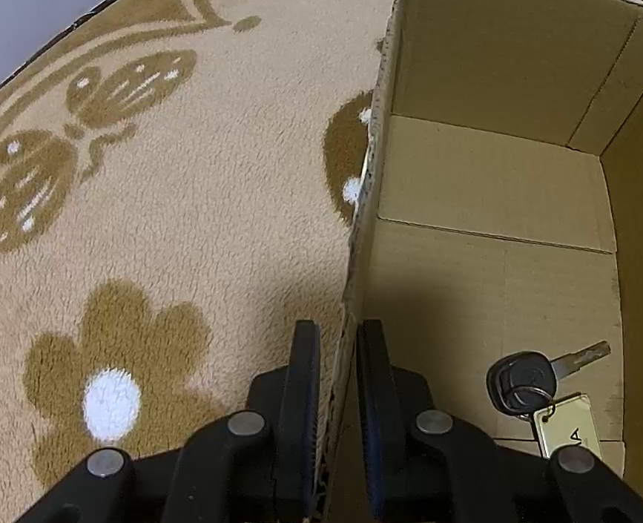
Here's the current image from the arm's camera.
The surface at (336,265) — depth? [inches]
I'd estimate 8.5in.
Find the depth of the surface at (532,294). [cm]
It's 20.1cm away.
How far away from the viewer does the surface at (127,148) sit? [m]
Its depth is about 0.259m.
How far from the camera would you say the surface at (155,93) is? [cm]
The depth is 28.3cm.
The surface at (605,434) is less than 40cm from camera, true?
Yes.
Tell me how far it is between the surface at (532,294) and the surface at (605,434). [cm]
It comes to 7.8cm.
